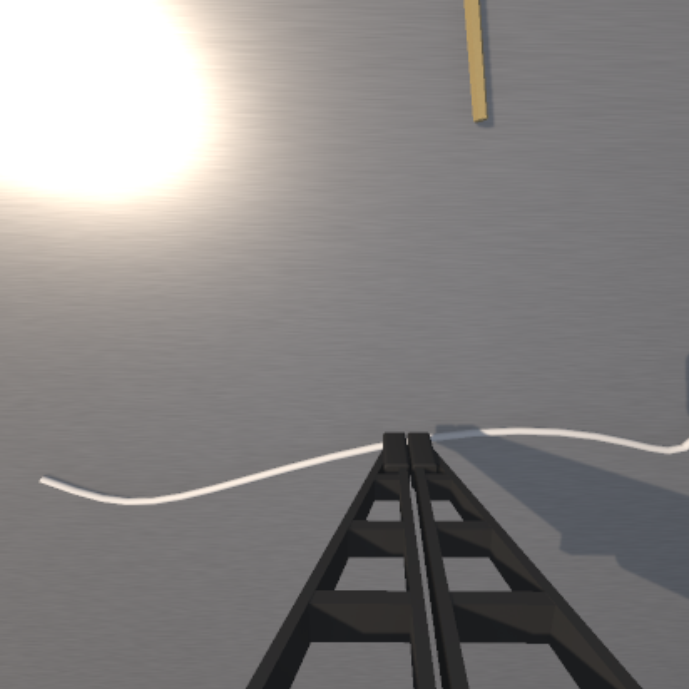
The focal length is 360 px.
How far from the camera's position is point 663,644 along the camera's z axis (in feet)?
0.593

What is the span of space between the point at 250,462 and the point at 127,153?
12.6cm

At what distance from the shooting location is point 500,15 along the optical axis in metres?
0.098

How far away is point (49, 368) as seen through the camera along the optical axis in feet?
0.507

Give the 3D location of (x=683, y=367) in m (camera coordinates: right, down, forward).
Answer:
(0.135, 0.008, 0.130)

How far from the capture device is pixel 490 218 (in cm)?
11.8

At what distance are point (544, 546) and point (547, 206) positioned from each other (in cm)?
15.2

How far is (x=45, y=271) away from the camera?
0.140 metres

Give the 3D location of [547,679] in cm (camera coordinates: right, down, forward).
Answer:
(11.1, 17.8, 19.5)

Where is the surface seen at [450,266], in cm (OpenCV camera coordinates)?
(4.0, -3.0, 12.5)

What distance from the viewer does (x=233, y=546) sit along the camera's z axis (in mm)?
179

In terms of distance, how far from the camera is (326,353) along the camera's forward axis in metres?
0.142

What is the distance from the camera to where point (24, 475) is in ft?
0.572

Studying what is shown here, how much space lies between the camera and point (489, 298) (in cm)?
12.8
